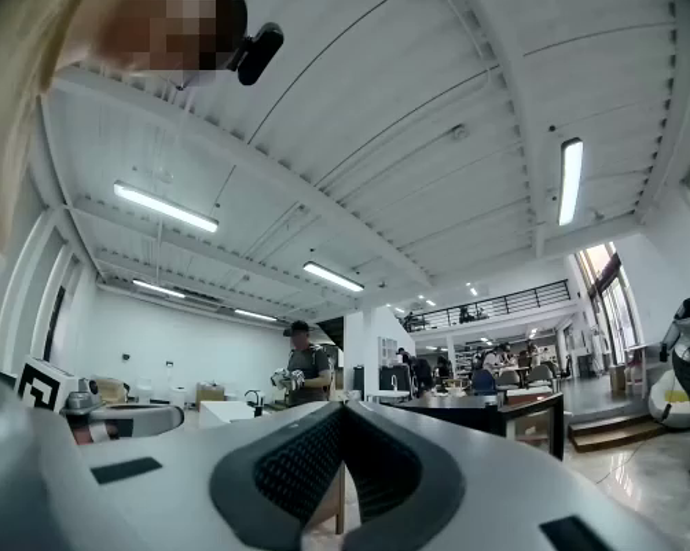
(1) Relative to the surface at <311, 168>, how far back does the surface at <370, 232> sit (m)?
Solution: 0.75 m
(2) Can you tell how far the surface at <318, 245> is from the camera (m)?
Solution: 3.09 m
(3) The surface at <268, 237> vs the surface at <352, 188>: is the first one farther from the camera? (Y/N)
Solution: Y
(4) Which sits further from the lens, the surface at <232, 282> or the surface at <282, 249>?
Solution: the surface at <232, 282>
